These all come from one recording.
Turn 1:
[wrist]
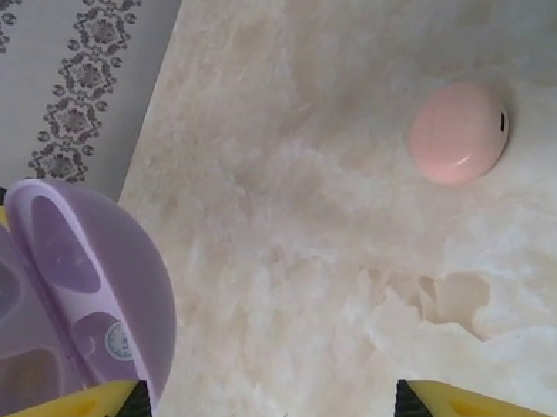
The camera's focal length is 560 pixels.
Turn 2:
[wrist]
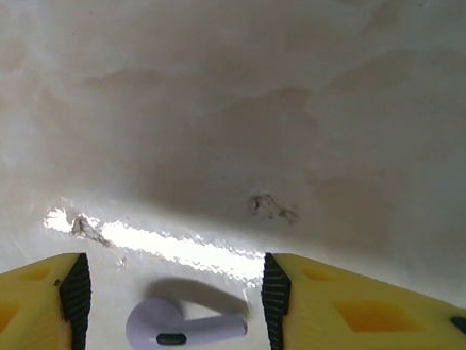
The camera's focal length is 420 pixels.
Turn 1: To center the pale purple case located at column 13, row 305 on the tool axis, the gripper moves 4.7 cm left and 1.1 cm up.
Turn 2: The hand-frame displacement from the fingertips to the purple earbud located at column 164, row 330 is 0.3 cm left, 2.7 cm down and 0.6 cm forward.
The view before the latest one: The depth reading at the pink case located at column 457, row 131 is 25.3 cm.
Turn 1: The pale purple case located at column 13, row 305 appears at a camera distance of 10.0 cm.
